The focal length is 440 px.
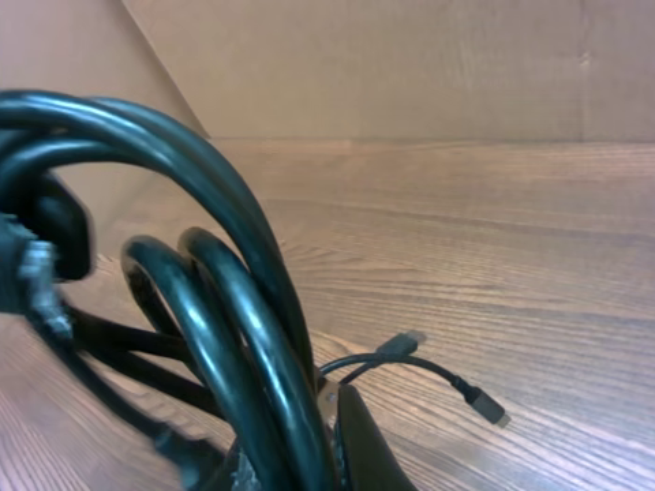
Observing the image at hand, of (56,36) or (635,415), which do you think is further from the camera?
(56,36)

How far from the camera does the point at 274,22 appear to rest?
2.364 feet

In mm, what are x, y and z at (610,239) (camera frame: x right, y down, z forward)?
(309, -7, 481)

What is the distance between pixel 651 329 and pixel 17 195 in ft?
1.605

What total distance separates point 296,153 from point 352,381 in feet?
1.684

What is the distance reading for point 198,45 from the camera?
86.4 centimetres

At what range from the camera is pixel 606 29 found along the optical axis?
48.7 centimetres

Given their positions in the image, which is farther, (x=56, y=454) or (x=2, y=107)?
(x=56, y=454)

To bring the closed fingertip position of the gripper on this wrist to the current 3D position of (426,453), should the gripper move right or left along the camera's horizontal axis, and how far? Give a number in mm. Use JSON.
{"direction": "right", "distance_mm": 92}

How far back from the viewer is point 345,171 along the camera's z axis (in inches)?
30.10

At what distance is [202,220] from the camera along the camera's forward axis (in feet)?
2.771

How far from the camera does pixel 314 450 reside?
0.064 m

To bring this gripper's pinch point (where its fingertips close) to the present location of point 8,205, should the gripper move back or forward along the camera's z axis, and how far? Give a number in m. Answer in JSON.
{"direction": "back", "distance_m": 0.027}

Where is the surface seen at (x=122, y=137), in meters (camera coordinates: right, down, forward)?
(-0.034, -0.018, 0.072)

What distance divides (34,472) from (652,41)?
91.1cm

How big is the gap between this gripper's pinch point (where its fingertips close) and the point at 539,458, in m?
0.359

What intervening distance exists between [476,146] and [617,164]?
0.191 meters

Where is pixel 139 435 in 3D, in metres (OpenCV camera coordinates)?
(-0.236, 0.239, 0.553)

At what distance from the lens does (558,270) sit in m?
0.480

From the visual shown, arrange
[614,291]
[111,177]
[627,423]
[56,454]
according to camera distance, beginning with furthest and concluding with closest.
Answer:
[111,177], [56,454], [614,291], [627,423]

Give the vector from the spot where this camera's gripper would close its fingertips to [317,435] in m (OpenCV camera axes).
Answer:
(-0.001, -0.006, -0.029)

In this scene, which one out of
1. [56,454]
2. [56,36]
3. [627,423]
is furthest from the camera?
[56,36]

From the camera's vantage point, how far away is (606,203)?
1.684 feet

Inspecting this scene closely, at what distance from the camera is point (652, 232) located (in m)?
0.466

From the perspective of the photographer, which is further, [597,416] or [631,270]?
[631,270]

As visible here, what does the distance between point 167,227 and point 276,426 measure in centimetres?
87.3

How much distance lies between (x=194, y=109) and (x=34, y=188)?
1.058 metres
